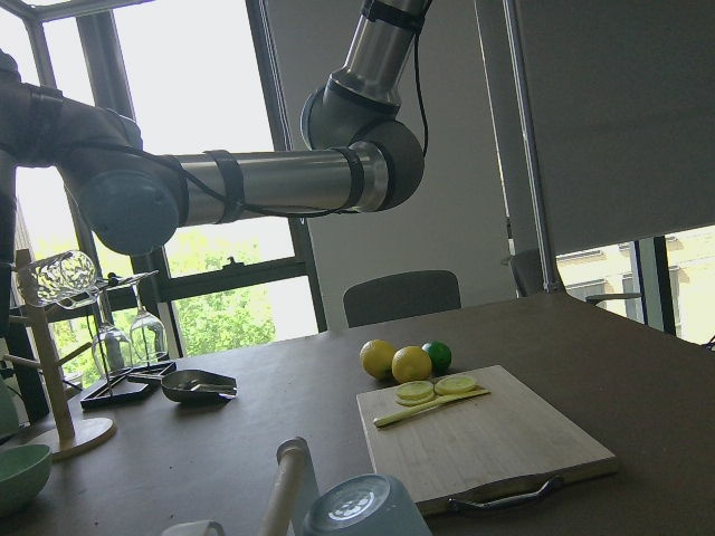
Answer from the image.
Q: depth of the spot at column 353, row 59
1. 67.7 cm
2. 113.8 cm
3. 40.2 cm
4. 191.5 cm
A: 1. 67.7 cm
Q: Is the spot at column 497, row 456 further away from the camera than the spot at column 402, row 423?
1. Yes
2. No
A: 2. No
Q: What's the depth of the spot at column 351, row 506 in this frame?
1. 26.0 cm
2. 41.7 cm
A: 1. 26.0 cm
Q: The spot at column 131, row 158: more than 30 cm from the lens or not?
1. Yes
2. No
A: 1. Yes
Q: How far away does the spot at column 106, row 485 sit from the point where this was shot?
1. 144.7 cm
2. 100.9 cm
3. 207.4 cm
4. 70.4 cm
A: 4. 70.4 cm
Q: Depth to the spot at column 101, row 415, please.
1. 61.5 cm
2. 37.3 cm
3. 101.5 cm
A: 3. 101.5 cm
